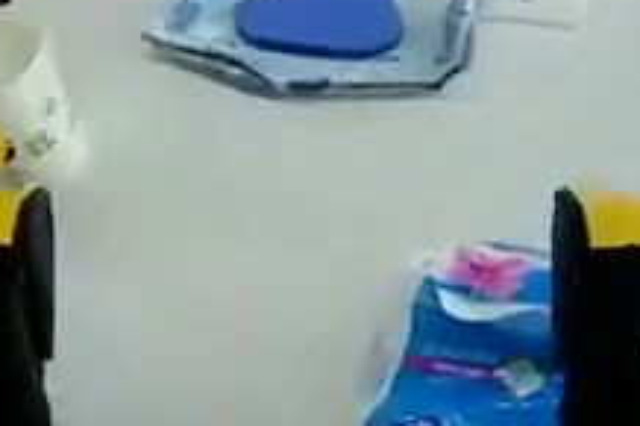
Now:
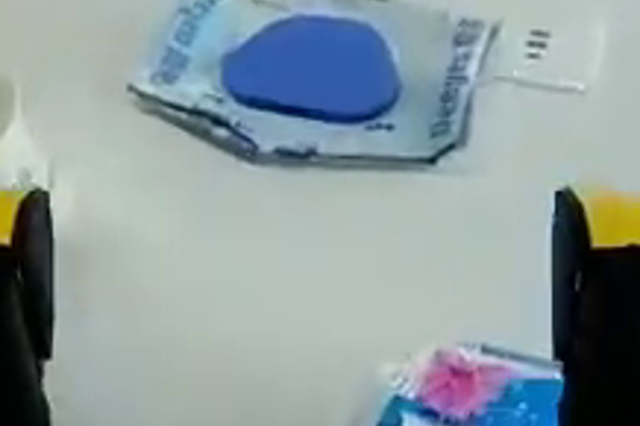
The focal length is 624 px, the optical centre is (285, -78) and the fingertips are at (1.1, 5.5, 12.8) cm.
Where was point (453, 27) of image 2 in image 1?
out of view
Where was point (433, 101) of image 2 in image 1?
[435, 35]
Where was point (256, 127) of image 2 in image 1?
[269, 65]
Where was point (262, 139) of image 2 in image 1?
[275, 75]
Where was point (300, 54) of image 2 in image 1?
[307, 1]
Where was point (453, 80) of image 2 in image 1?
[453, 15]
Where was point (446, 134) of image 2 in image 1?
[449, 60]
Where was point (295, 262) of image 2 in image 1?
[313, 182]
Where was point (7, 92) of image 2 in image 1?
[29, 34]
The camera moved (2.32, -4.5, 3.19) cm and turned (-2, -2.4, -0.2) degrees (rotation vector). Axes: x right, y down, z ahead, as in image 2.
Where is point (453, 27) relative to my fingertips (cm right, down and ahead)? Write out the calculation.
Match in image 1: out of view, so can't triangulate
Depth ≈ 37.8 cm
Right of the camera ≈ 10.6 cm
Down from the camera ≈ 6.6 cm
Offset = (right, down, depth) - fingertips = (10.6, 6.6, 37.8) - (1.1, 5.5, 12.8) = (9.5, 1.1, 25.0) cm
Is that point where the fingertips would close? no
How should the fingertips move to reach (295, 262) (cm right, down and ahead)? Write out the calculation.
Match in image 1: (313, 182)
Lens distortion: too large to triangulate
Depth ≈ 28.1 cm
Right of the camera ≈ 0.5 cm
Down from the camera ≈ 17.2 cm
Offset = (right, down, depth) - fingertips = (0.5, 17.2, 28.1) - (1.1, 5.5, 12.8) = (-0.6, 11.7, 15.3) cm
Is that point where the fingertips would close? no
